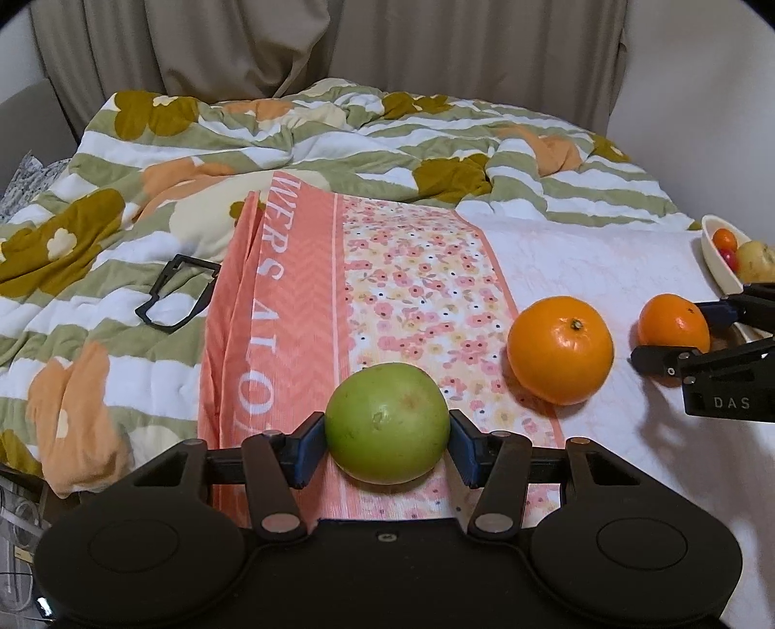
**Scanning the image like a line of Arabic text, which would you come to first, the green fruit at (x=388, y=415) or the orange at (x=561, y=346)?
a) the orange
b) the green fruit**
a)

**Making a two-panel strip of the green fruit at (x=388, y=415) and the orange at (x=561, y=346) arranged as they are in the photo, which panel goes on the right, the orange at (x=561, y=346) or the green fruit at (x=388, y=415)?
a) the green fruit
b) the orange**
b)

